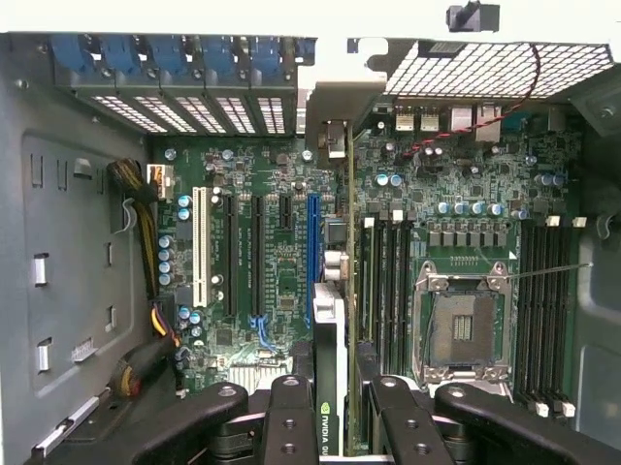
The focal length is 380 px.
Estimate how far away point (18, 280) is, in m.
0.15
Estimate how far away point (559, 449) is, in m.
0.08
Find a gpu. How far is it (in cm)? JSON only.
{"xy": [330, 334], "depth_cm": 13.2}
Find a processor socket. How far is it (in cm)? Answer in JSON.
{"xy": [461, 325], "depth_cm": 29.3}
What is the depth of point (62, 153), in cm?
17.9
